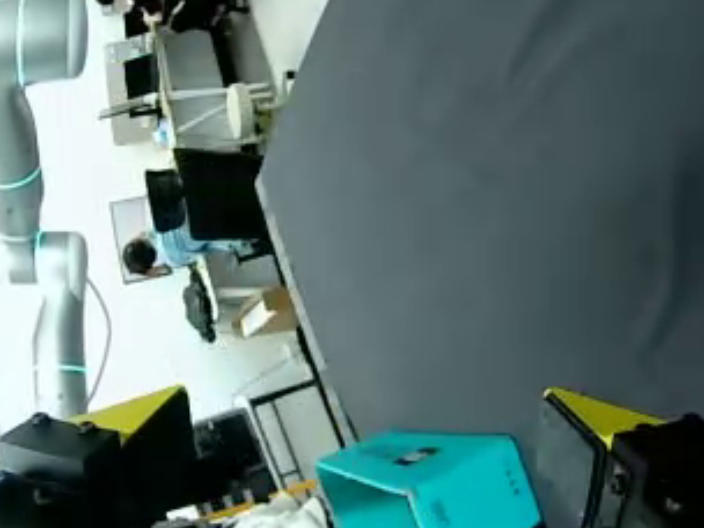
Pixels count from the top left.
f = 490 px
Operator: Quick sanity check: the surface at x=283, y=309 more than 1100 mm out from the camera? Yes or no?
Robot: yes
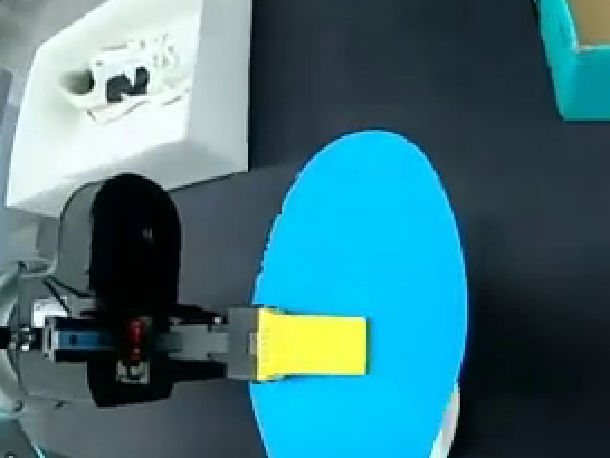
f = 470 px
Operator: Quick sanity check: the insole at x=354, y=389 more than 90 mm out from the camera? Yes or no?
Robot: yes
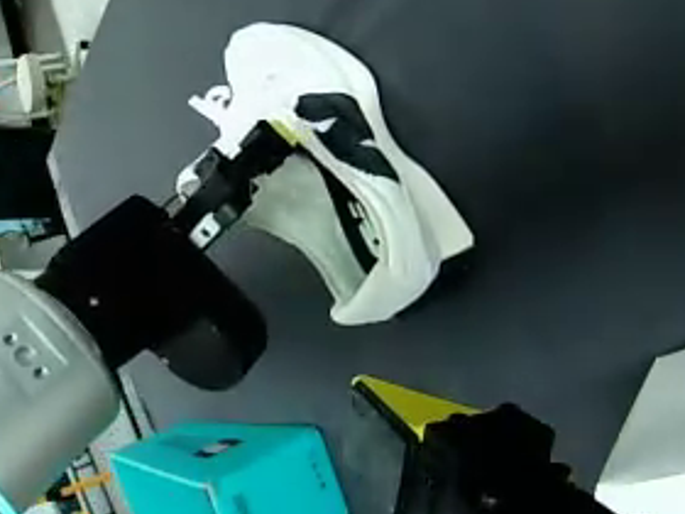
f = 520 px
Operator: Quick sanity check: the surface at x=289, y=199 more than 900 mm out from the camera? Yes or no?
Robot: no
